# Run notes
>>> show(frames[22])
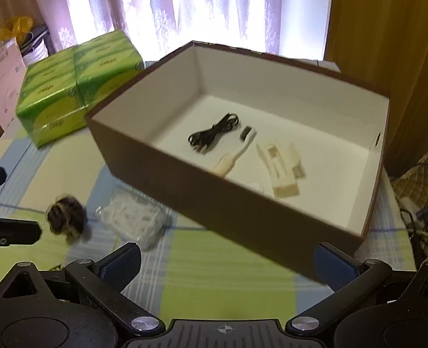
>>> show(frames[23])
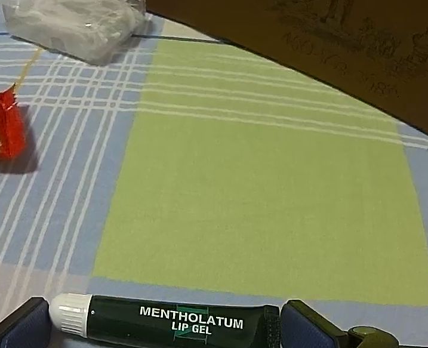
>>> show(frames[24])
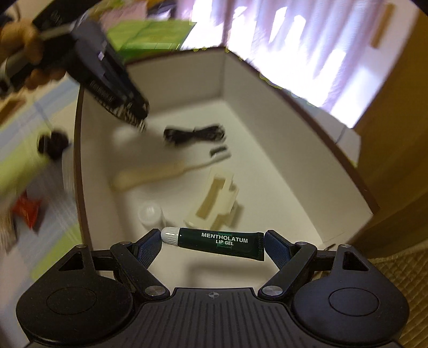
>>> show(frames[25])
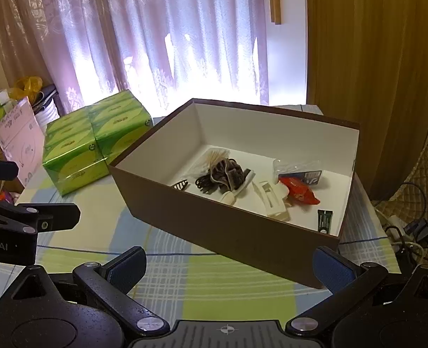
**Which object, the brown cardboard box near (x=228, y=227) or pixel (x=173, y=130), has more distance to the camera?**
The more distant is pixel (x=173, y=130).

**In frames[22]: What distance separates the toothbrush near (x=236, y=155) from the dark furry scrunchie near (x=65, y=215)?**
approx 25.4 cm

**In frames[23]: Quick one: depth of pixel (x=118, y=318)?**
I'd estimate 13.1 cm.

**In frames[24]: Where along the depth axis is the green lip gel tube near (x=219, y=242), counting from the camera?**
Looks like 13.1 cm.

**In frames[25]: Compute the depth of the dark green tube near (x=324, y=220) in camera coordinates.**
It's roughly 37.6 cm from the lens.

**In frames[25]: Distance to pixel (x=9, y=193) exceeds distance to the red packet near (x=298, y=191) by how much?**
63.3 cm, approximately.

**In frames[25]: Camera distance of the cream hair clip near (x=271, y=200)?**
41.5 cm or so.

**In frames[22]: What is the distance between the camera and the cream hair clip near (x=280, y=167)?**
I'd estimate 35.2 cm.

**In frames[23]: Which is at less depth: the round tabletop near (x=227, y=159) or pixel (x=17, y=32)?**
The round tabletop near (x=227, y=159), it seems.

